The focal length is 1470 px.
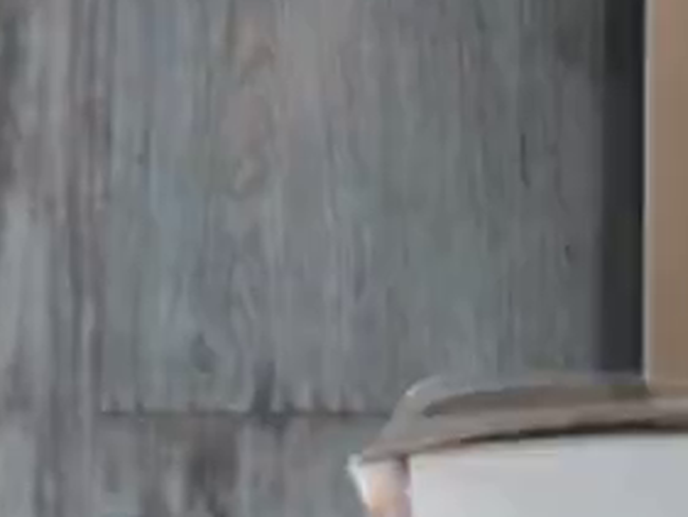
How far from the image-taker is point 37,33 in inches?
19.29

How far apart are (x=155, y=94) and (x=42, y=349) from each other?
90 mm

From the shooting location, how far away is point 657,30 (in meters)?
0.412

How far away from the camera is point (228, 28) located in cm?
49.0

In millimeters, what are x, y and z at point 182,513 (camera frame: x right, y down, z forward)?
(-50, 80, 468)

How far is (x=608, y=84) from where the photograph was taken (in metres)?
0.486

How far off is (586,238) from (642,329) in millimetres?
80

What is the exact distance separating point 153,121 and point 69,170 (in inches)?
1.22

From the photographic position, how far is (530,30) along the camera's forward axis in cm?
49.1

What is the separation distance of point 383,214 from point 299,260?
0.031 m

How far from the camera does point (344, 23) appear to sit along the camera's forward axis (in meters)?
0.491

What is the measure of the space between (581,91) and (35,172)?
0.181m

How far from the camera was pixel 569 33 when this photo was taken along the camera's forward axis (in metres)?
0.491

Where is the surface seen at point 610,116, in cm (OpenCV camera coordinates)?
(8.7, -4.6, 47.6)

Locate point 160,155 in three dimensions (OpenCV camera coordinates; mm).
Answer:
(-60, -34, 484)

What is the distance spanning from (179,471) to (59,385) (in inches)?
1.84

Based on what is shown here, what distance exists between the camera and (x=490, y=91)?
48.8 cm

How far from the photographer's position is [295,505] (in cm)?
46.9
